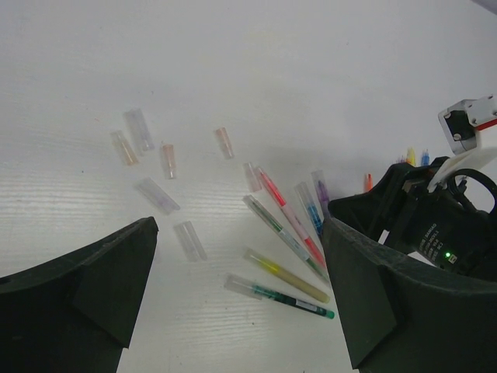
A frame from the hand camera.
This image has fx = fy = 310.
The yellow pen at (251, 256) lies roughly 18.6cm from the fingertips.
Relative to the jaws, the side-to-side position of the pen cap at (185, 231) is 5.9cm to the left.
